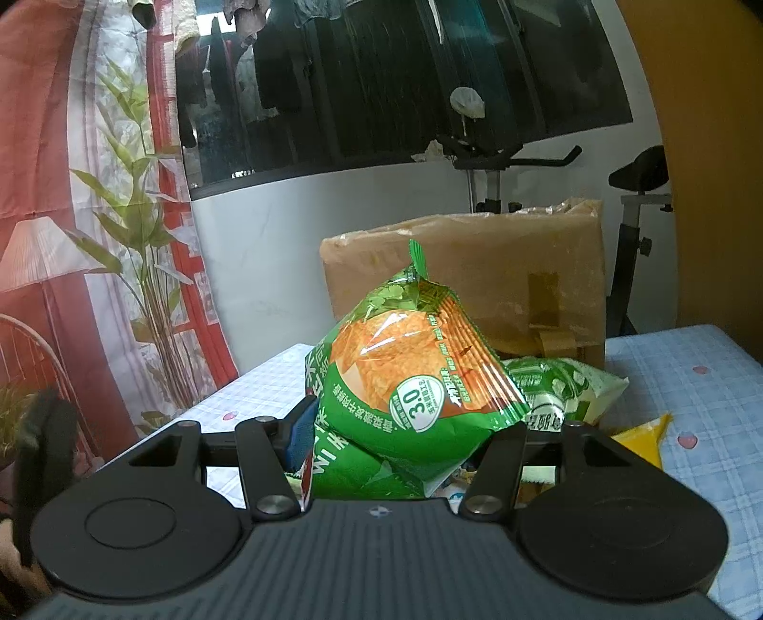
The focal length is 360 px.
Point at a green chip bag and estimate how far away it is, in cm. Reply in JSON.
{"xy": [410, 372], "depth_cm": 9.8}
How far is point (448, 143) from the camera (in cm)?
129.5
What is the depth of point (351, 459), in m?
0.096
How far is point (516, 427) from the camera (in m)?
0.088
